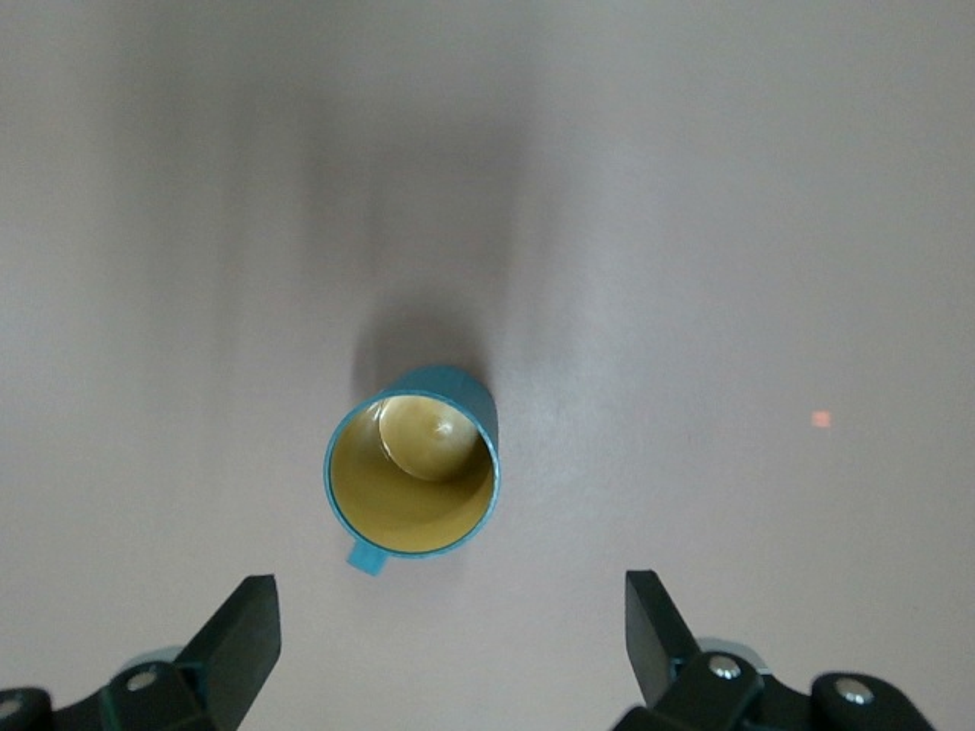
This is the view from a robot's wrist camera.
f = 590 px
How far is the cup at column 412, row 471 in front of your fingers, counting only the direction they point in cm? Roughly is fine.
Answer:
19 cm
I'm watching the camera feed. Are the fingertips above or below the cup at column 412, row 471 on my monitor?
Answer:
below
